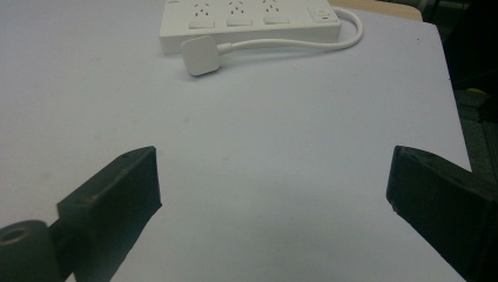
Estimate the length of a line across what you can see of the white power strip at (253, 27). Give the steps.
True span ≈ 20.9 cm
Edge pixels: (161, 27), (340, 27)
Span in the image = 340 - 161 = 179 px
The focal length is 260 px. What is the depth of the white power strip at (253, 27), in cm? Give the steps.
Distance = focal length · true span / span in the image = 260 · 20.9 / 179 = 30.4 cm
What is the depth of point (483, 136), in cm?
103.0
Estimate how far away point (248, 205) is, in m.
0.19
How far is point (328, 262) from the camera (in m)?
0.17
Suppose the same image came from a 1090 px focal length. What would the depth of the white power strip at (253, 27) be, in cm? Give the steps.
Distance = focal length · true span / span in the image = 1090 · 20.9 / 179 = 127.3 cm
